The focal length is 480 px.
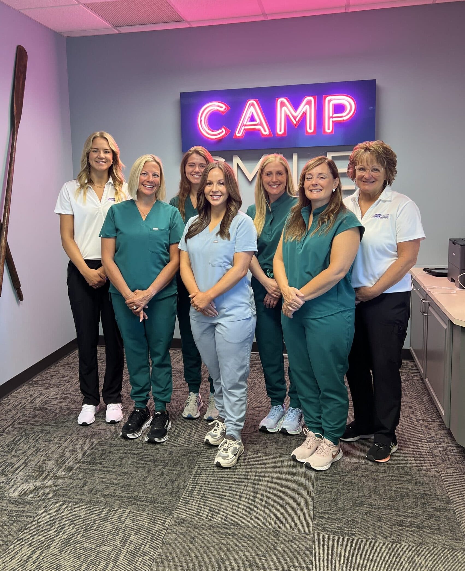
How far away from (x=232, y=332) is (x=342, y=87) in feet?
7.61

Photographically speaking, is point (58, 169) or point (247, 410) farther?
point (58, 169)

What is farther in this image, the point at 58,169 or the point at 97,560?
the point at 58,169

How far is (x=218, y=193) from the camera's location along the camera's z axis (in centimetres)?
228

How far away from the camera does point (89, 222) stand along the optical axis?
2.71 metres

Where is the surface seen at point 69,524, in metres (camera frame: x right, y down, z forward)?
(-0.65, 0.95, 1.93)

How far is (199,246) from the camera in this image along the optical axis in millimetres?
2334

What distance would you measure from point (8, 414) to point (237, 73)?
2975 mm

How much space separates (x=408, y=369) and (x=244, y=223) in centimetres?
211

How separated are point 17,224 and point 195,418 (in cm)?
189

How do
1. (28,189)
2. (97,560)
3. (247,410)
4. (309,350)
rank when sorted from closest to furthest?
(97,560), (309,350), (247,410), (28,189)

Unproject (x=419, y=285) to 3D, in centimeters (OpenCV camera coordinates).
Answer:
(127, 0, 329)

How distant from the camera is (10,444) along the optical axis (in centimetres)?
259

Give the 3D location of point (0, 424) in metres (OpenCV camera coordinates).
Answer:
(-1.35, 0.81, 2.82)

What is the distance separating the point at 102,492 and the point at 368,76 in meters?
3.32

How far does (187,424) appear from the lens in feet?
9.19

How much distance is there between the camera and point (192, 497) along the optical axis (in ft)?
6.89

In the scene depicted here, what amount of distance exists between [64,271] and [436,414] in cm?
307

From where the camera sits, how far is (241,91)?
3.78 meters

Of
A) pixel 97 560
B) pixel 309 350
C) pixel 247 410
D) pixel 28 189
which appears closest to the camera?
pixel 97 560

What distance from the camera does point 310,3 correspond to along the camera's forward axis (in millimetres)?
3412

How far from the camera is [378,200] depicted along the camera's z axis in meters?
2.25

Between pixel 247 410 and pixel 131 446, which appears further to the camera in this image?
pixel 247 410
